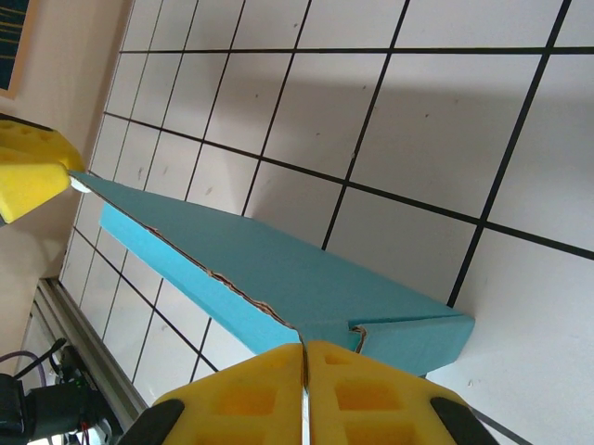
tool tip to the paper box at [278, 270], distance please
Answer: Around 78 mm
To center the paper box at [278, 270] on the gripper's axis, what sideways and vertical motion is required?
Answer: Left by 11 mm, down by 21 mm
